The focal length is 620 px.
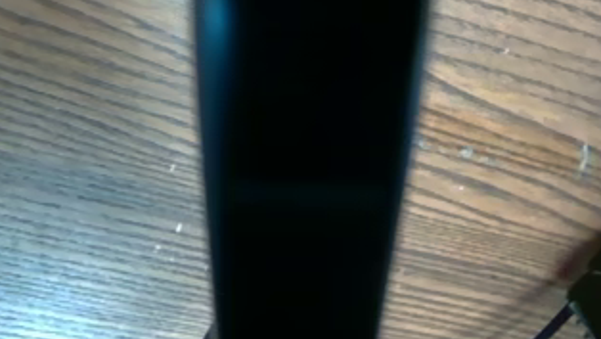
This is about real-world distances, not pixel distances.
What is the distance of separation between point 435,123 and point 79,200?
13.2cm

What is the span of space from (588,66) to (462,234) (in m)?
0.08

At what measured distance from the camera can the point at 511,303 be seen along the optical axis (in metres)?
0.28

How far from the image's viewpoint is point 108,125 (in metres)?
0.20

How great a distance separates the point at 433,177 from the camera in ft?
0.81

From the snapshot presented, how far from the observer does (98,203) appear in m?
0.21

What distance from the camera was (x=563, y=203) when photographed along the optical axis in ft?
0.89

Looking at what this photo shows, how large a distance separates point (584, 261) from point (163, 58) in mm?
208

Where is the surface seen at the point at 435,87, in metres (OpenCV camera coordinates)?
(0.050, -0.031, 0.232)

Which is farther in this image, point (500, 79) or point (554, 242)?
point (554, 242)

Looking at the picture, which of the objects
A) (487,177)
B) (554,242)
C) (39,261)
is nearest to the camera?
(39,261)

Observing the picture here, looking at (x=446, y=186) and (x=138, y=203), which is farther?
(x=446, y=186)

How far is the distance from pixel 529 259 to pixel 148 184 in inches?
6.60

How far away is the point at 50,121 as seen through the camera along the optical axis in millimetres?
193

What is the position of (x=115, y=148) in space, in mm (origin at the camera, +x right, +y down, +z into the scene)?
(-61, -7, 203)

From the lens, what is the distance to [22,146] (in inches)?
7.61

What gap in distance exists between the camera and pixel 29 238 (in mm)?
204
